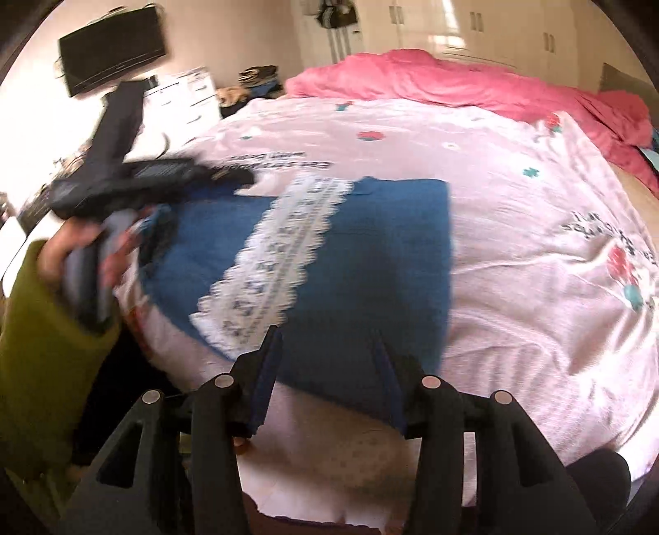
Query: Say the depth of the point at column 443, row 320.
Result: about 15.5 cm
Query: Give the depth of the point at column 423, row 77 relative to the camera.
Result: about 60.2 cm
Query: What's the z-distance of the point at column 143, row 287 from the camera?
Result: about 21.4 cm
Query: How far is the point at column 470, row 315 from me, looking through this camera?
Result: about 15.9 cm
